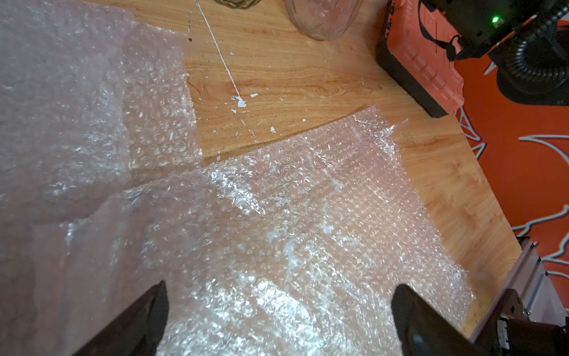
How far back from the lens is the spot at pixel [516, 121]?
Somewhere near 52.2 cm.
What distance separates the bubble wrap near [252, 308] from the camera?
The depth is 18.7 cm.
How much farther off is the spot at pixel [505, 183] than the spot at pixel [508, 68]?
34.5 cm farther.
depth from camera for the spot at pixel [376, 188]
I'd estimate 30.8 cm.
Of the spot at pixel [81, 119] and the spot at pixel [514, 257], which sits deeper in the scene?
That's the spot at pixel [514, 257].
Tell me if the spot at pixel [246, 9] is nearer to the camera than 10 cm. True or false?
false
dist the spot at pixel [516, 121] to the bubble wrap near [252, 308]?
Somewhere around 68.4 cm.
